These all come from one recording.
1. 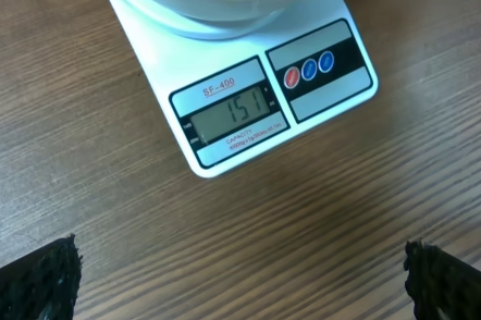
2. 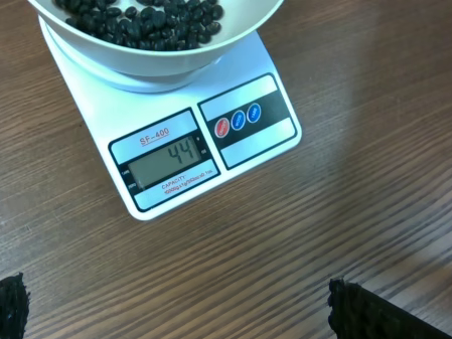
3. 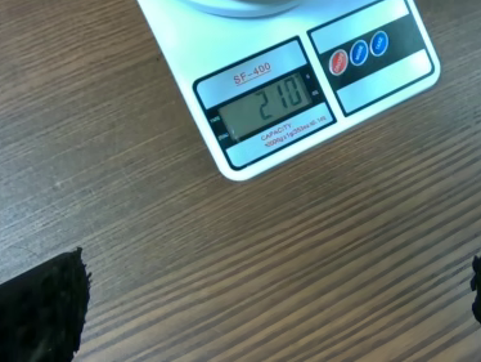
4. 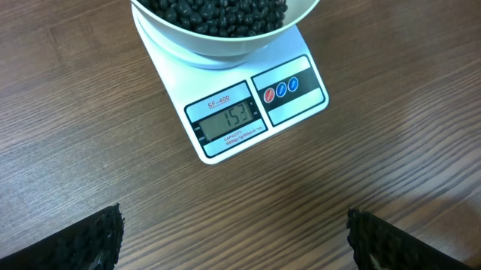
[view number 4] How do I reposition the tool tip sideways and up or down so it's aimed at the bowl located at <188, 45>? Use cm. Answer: left: 3.9, then up: 5.3
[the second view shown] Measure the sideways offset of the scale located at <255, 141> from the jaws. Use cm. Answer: right: 5.4
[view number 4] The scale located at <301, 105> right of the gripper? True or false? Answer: true
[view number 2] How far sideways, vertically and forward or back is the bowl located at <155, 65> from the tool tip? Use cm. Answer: left: 1.6, then up: 5.1, then forward: 11.3
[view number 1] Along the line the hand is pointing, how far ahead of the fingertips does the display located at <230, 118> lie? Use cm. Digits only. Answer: 14.9
